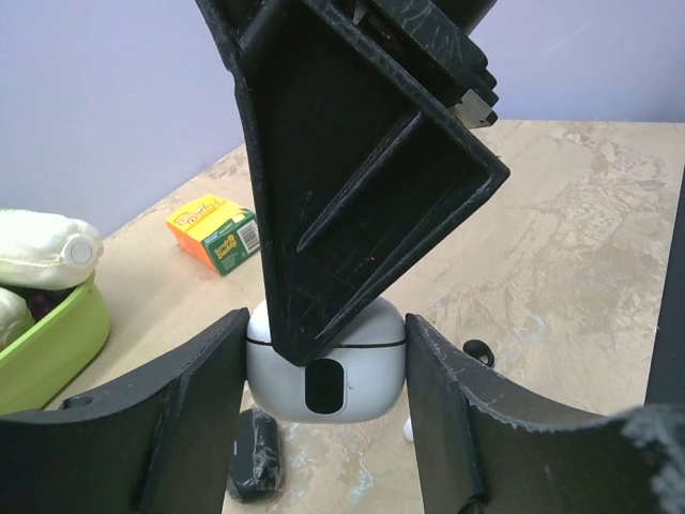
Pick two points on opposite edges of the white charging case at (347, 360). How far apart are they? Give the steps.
Physical size ≈ 5.0 cm
Opposite edges: (246, 364), (404, 358)
Size in pixels = √((404 - 246)² + (364 - 358)²) = 158 px
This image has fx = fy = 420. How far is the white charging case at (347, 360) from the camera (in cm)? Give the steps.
Depth = focal length · physical size / size in pixels = 420 · 5.0 / 158 = 13.3 cm
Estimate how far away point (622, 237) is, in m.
0.388
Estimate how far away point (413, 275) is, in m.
0.415
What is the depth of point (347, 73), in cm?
9.4
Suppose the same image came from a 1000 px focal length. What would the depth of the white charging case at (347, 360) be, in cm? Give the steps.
Depth = focal length · physical size / size in pixels = 1000 · 5.0 / 158 = 31.6 cm
